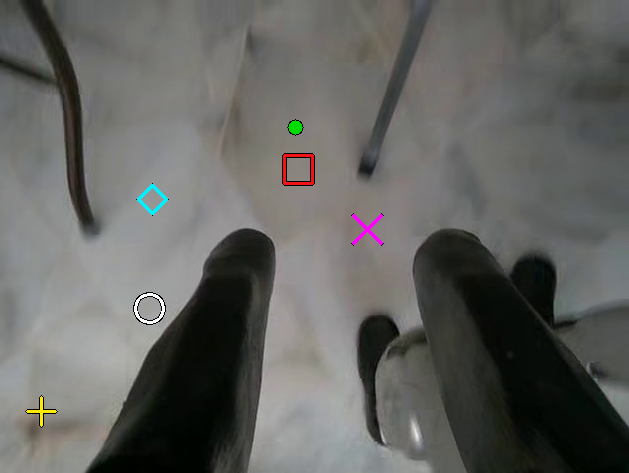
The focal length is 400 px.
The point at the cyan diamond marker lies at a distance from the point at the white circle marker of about 17 cm.
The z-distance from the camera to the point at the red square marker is 61 cm.
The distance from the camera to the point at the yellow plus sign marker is 64 cm.
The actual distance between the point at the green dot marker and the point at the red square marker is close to 6 cm.
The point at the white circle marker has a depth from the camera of 63 cm.
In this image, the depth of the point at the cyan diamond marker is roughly 62 cm.
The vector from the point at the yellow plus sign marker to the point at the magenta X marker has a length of 61 cm.
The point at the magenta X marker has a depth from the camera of 61 cm.
